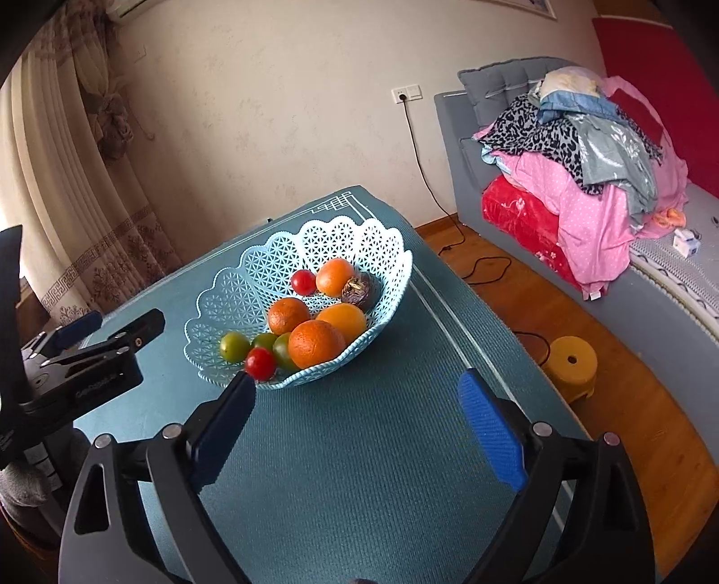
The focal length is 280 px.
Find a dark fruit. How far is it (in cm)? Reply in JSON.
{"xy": [360, 290], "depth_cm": 23.9}
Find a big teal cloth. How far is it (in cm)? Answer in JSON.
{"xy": [360, 471], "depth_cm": 15.2}
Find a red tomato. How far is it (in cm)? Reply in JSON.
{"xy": [260, 365], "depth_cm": 19.8}
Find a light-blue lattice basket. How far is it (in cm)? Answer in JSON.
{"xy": [241, 294], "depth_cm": 29.3}
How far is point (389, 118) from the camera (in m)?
1.307
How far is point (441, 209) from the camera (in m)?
1.689
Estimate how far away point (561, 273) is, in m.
0.960
